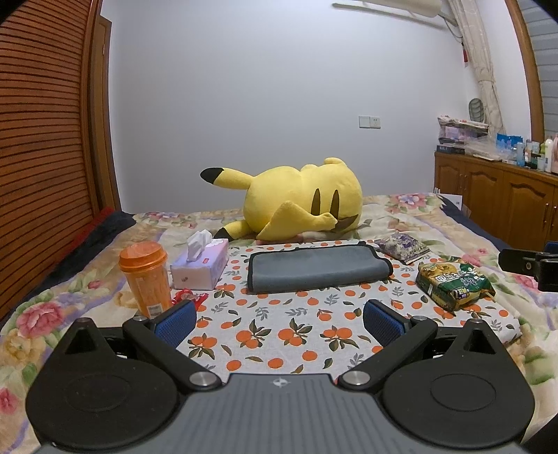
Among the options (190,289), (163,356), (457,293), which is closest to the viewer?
(163,356)

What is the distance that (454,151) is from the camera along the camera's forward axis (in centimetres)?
156.3

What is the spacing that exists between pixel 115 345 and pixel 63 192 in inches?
35.43

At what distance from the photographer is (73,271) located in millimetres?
545

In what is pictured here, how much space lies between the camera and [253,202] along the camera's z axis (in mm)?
795

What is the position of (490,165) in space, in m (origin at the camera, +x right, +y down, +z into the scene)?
(1.303, -0.474, 1.176)

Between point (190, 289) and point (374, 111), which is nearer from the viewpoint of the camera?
point (190, 289)

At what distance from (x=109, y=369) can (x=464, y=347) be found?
4.35 inches

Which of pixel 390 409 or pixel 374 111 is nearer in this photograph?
pixel 390 409

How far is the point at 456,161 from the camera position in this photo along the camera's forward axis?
5.048 ft

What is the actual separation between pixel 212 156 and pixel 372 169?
1208 mm

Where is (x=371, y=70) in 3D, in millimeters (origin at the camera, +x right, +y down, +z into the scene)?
(683, -1303, 1577)

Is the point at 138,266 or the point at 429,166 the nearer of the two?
the point at 138,266

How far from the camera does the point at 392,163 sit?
1846 millimetres

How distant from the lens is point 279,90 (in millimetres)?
1625

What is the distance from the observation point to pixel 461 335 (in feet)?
0.24

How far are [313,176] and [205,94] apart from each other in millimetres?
1320

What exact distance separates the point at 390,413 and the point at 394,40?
7.738 ft

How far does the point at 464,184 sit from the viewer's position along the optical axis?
149.6 cm

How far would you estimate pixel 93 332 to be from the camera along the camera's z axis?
0.235ft

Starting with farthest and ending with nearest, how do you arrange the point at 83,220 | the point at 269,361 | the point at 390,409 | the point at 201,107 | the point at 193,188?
the point at 193,188, the point at 201,107, the point at 83,220, the point at 269,361, the point at 390,409

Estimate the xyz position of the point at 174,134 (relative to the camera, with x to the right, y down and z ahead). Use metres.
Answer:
(-0.793, -0.790, 1.687)

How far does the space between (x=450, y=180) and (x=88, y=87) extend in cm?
230.0
